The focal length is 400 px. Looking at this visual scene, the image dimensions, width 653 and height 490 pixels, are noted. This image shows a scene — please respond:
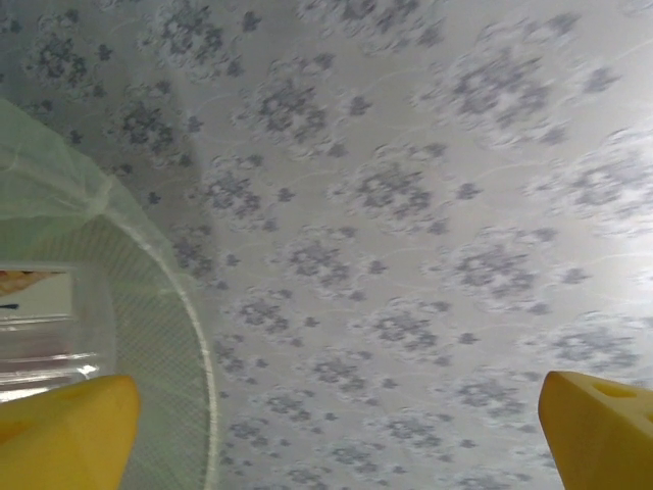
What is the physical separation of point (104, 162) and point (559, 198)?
0.356 metres

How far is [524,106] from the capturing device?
220 mm

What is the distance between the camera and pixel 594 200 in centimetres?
22.9

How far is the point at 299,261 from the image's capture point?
0.324 meters

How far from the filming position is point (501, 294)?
10.84 inches

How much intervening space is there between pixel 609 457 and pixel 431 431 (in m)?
0.318

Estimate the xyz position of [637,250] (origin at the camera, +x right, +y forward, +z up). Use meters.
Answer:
(0.180, 0.233, -0.003)

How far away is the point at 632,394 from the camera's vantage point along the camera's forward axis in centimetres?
7.6

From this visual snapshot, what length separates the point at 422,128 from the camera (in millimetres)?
245

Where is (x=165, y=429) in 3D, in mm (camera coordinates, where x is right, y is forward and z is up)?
(-92, 219, -101)

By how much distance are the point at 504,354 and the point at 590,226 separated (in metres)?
0.113

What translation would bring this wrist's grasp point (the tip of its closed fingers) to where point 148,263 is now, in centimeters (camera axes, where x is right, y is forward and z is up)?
(-8.3, 8.4, 2.7)

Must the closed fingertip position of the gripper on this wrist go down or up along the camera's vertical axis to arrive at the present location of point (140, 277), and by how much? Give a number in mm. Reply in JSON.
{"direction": "up", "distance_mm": 20}

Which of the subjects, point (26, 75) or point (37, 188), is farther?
point (26, 75)

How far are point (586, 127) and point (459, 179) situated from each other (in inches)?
2.82

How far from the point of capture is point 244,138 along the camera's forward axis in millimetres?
291

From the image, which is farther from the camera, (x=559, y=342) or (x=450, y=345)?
(x=450, y=345)

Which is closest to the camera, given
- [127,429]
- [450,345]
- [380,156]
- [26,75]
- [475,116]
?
[127,429]

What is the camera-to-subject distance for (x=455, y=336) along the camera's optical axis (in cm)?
30.4

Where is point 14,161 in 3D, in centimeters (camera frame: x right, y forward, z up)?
(-9.5, 11.9, 2.5)

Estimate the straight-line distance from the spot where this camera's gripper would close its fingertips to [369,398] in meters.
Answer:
0.295

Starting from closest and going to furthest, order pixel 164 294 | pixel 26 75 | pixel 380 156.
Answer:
pixel 164 294, pixel 380 156, pixel 26 75

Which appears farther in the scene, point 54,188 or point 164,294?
point 164,294

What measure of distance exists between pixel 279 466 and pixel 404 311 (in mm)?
290

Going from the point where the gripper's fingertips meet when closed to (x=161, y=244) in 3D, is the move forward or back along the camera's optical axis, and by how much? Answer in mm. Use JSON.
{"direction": "forward", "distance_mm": 83}

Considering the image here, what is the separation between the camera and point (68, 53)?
310 mm

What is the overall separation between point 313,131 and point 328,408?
0.268m
